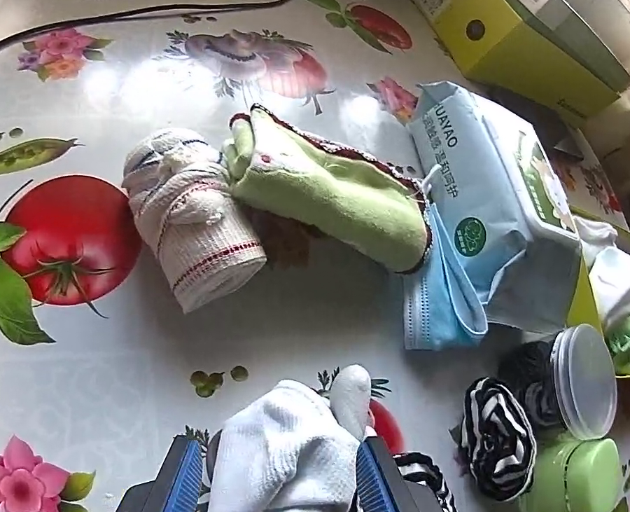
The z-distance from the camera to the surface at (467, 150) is 26.1 centimeters.
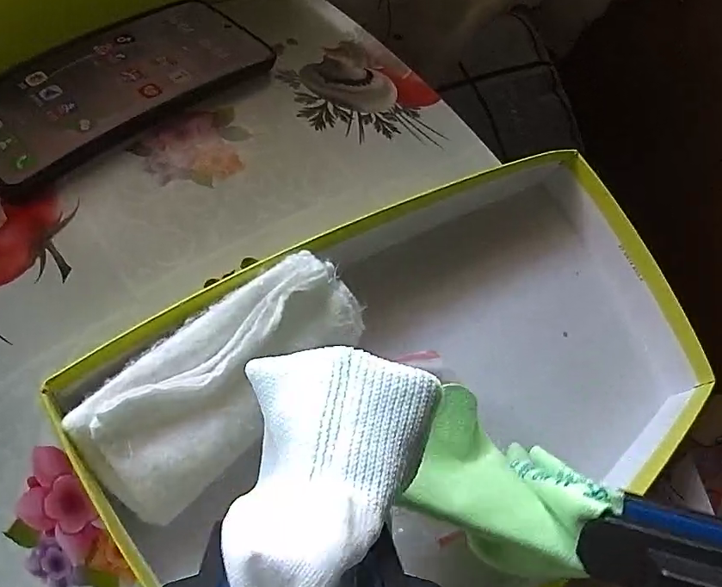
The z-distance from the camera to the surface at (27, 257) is 18.1 centimeters.
